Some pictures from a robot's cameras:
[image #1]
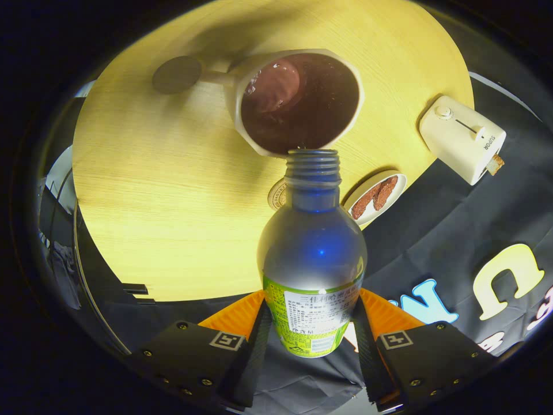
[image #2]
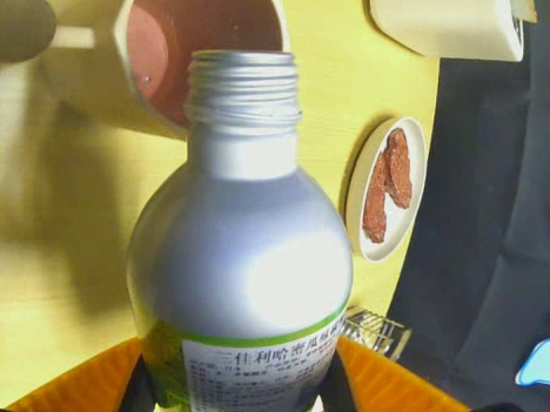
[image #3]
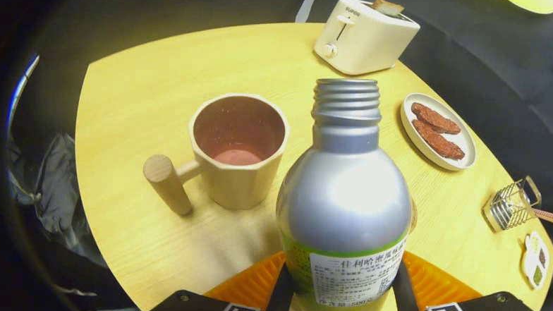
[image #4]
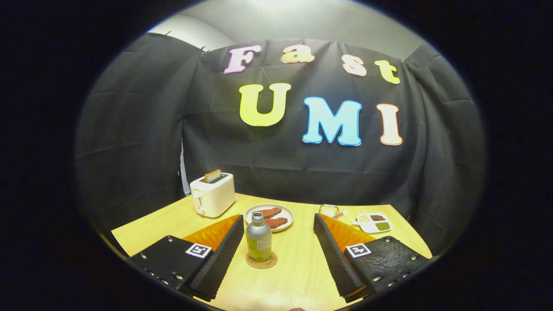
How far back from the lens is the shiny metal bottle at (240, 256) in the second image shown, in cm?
Around 8.2cm.
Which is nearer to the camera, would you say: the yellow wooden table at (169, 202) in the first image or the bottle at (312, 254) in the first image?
The bottle.
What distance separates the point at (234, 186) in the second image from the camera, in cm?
Around 8.8cm.
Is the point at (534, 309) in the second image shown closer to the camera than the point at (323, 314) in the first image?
Nope.
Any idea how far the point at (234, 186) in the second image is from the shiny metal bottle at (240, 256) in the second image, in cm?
Around 1.9cm.
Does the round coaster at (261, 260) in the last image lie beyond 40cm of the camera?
Nope.
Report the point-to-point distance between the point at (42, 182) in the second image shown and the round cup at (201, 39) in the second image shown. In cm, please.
Around 12.6cm.
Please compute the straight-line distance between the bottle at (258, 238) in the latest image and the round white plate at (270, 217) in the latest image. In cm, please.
Around 27.2cm.
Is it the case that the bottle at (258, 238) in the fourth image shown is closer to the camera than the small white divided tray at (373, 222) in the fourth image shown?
Yep.
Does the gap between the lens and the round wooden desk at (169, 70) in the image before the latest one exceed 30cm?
Yep.
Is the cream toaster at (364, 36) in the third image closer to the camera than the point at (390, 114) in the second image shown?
Yep.
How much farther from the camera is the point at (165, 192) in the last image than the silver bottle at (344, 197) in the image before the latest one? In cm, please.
74.1cm.
